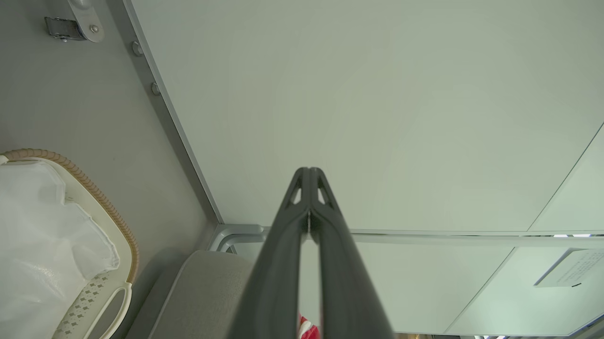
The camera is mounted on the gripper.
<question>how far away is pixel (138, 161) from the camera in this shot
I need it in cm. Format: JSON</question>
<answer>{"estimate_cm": 59.2}</answer>
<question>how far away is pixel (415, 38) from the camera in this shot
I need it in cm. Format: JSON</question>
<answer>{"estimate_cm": 46.1}</answer>
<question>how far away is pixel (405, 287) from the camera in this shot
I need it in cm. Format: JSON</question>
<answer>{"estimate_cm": 100.0}</answer>
